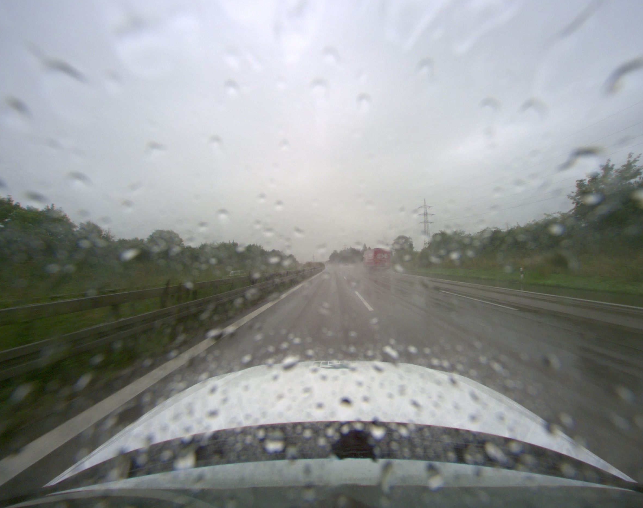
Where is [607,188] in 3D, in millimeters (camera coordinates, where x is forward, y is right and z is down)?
(19396, 21790, -4943)

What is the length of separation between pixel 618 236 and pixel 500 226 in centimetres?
1709

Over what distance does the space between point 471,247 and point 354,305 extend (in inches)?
1389

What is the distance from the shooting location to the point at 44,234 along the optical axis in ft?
94.6

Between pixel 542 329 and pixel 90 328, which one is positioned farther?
pixel 542 329

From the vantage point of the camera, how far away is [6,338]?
10.1 ft

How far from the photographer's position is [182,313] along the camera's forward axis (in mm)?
6079

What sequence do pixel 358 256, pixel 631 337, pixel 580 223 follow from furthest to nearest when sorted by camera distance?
pixel 358 256 > pixel 580 223 > pixel 631 337

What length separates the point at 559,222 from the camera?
23.7 metres

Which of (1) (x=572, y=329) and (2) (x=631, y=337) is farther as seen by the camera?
(1) (x=572, y=329)

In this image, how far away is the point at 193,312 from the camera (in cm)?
654

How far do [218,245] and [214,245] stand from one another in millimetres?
1026

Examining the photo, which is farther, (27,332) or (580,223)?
(580,223)

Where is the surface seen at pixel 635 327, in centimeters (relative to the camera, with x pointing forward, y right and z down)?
(553, 696, 161)

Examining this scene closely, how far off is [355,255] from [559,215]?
2538 cm

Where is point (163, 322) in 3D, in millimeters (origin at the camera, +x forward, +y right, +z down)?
(5379, -3184, 1374)

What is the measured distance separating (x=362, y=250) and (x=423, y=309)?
3457 centimetres

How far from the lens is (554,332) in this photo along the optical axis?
17.4ft

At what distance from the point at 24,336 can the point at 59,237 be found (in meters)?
39.1

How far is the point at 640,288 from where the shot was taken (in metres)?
11.8

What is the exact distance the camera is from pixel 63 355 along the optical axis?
11.1ft

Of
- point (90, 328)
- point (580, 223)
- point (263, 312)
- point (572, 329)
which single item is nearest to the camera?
point (90, 328)

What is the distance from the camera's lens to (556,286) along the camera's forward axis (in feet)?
50.7
